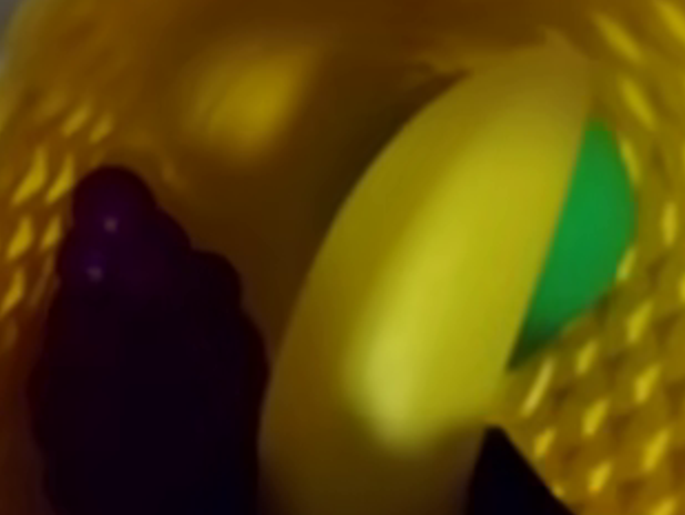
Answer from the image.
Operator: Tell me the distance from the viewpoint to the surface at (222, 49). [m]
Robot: 0.198 m
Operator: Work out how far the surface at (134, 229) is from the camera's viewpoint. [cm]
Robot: 16.7 cm
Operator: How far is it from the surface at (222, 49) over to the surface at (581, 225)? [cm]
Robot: 9.2 cm
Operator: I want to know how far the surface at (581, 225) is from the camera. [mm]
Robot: 187 mm
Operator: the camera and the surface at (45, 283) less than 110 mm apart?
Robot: nope
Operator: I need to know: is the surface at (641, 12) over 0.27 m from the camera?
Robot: nope
